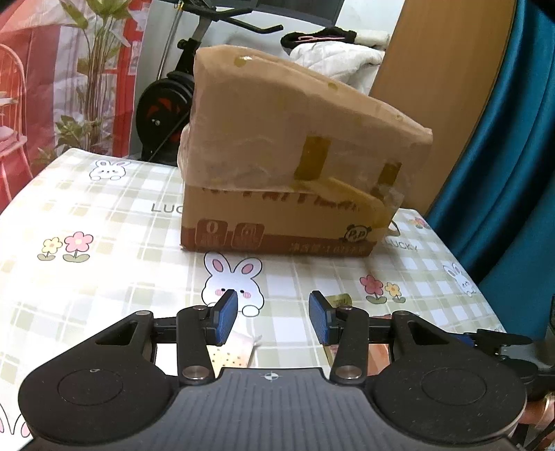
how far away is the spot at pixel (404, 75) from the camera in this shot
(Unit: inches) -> I'd say 21.5 in.
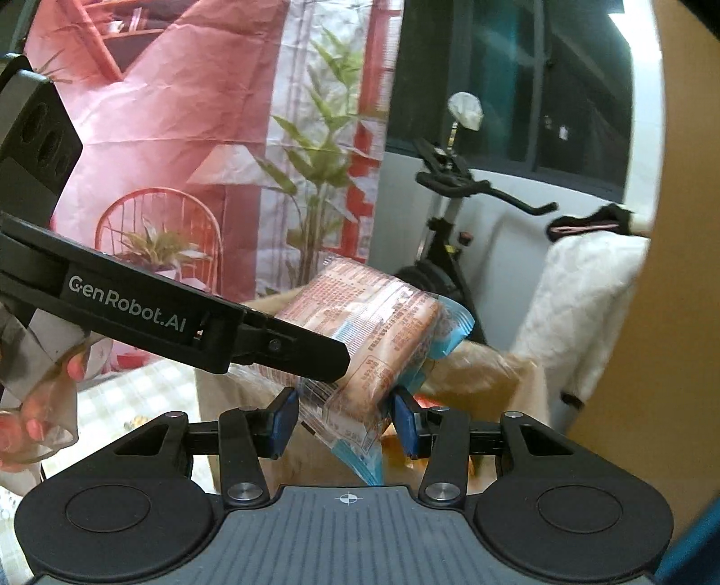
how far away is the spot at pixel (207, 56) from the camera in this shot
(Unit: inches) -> I'd say 27.7 in.
